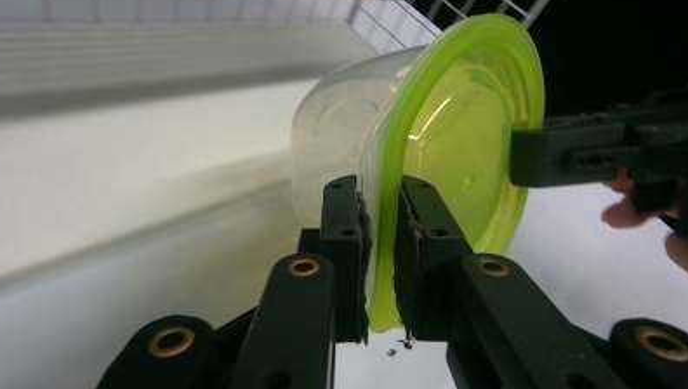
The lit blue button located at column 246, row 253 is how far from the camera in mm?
Not in the image.
